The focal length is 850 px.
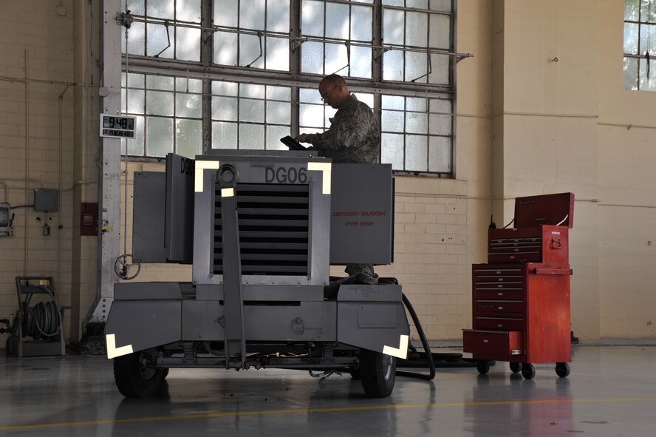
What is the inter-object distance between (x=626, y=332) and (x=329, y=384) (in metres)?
9.08

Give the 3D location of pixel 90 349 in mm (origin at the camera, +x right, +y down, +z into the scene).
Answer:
(-3053, 1681, 10875)

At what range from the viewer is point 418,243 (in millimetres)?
13672

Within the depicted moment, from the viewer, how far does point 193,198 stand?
220 inches

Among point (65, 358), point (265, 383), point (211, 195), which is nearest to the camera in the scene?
point (211, 195)

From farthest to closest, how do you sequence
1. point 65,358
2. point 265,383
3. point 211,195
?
1. point 65,358
2. point 265,383
3. point 211,195

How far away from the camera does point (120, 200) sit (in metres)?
11.4

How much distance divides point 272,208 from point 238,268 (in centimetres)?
52

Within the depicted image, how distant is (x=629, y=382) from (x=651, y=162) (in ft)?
27.2

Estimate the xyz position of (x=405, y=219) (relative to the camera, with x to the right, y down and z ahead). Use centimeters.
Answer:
(126, 2, 1363)

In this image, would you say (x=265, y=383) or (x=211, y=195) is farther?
(x=265, y=383)

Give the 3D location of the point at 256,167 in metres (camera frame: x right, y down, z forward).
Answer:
(-0.46, -0.33, 5.50)

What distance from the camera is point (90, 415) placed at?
16.7 ft

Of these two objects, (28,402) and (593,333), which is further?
(593,333)

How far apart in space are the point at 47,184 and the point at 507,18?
25.5ft

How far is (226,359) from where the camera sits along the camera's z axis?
16.8 feet

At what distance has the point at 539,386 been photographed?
725 centimetres

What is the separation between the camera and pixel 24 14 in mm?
12195

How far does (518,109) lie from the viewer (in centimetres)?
1402

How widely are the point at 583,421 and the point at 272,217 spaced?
2.28 meters

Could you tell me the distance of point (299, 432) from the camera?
4.46 meters

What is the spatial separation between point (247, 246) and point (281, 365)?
825 mm
